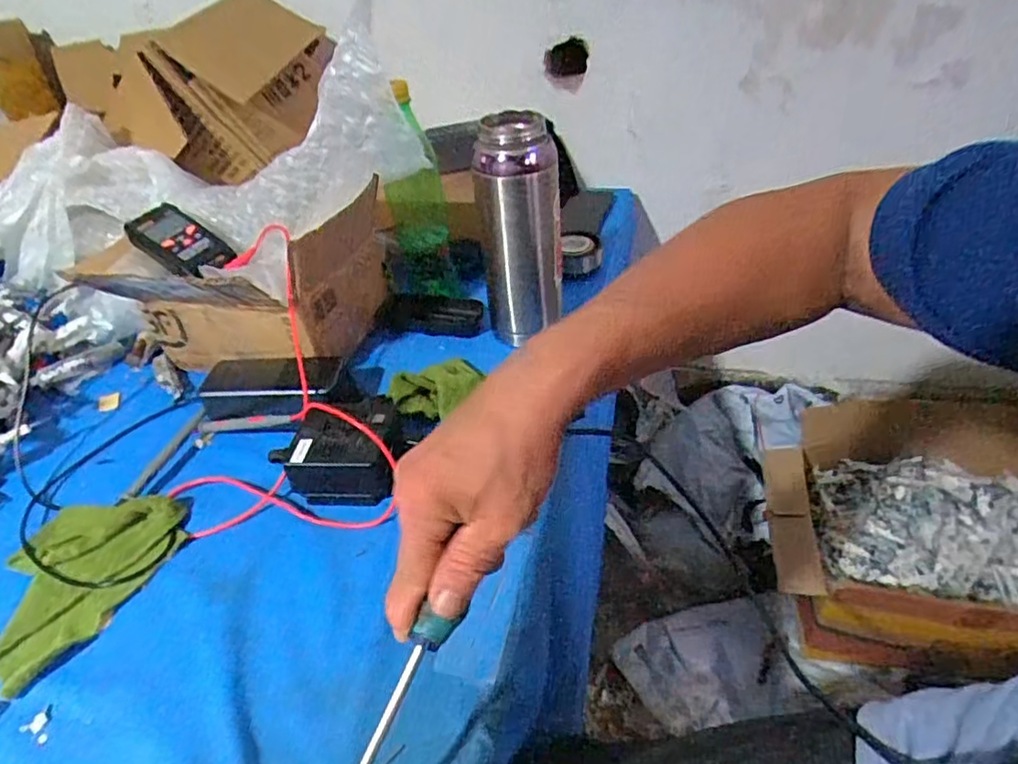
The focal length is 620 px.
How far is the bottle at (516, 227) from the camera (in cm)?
59.4
